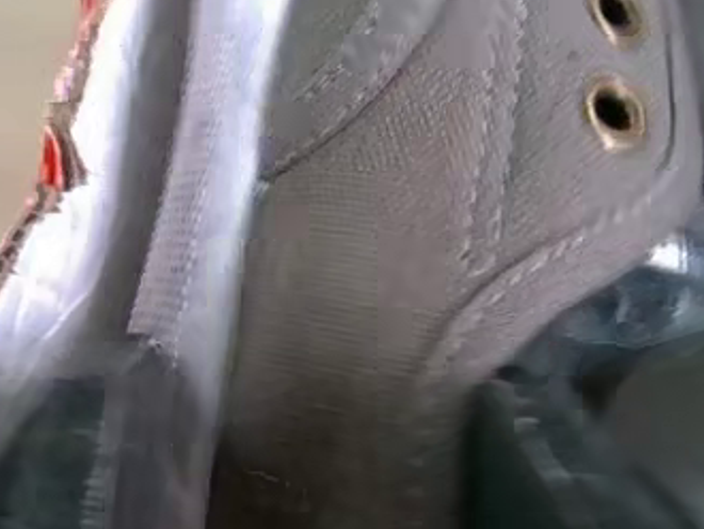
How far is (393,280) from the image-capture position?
3.69 inches

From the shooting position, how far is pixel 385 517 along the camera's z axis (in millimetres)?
90

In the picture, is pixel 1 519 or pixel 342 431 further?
pixel 342 431

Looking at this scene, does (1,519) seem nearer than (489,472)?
Yes

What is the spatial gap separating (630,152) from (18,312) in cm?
6.9

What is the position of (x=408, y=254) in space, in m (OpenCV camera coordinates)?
(0.006, -0.001, 0.094)

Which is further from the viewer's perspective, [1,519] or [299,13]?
[299,13]

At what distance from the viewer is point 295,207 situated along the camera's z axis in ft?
0.319

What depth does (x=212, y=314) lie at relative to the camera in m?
0.095

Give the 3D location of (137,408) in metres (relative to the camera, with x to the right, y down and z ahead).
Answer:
(-0.022, 0.015, 0.082)

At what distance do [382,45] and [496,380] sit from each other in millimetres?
40

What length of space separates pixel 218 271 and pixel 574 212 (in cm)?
3.9

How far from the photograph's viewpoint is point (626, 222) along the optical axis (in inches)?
3.82

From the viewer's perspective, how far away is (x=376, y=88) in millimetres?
98

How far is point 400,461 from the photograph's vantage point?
9.0cm

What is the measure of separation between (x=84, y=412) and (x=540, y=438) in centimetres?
4.4

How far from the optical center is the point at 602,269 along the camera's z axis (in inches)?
3.73

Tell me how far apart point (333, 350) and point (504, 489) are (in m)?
0.024

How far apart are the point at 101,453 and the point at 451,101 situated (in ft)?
0.178

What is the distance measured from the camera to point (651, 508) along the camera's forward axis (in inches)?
2.87

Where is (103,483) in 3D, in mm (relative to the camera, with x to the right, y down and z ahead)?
(-21, 18, 67)
